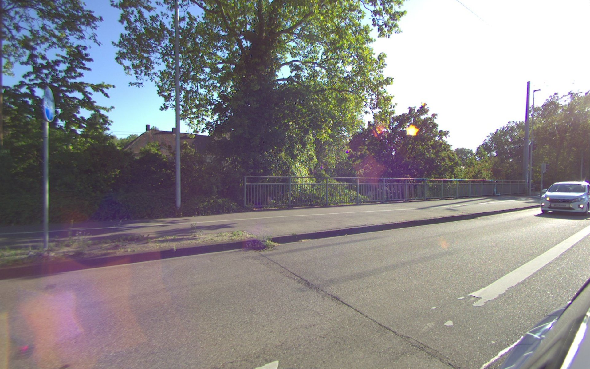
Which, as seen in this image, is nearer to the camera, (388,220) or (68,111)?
(388,220)

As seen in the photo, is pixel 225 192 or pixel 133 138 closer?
pixel 225 192

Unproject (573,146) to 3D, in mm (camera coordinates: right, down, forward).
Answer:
(36442, -4253, 39379)

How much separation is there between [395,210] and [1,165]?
43.6 ft

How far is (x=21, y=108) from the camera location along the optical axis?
10.7 meters

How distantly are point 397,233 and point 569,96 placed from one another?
157 feet

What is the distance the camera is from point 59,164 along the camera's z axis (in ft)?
32.3

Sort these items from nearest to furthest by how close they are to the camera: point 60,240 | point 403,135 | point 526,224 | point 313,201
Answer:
point 60,240, point 526,224, point 313,201, point 403,135

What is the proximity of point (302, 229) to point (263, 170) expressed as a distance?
691cm

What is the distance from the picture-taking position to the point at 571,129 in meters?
40.6

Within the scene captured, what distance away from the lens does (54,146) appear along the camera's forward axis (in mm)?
10205

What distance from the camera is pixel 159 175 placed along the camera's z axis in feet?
39.3

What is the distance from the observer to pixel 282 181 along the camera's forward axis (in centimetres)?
1437

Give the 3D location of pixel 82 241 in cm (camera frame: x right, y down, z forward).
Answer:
(-442, 124, 646)

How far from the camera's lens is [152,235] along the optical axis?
724 centimetres

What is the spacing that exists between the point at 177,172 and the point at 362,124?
106 ft

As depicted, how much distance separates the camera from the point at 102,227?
7975mm

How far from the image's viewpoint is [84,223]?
28.1 feet

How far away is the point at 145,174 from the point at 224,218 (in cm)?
399

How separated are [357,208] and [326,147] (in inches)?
1006

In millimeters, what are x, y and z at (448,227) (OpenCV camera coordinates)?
(4961, 1410, 9610)

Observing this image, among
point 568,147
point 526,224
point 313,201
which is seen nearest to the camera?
point 526,224

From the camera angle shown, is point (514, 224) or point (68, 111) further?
point (68, 111)
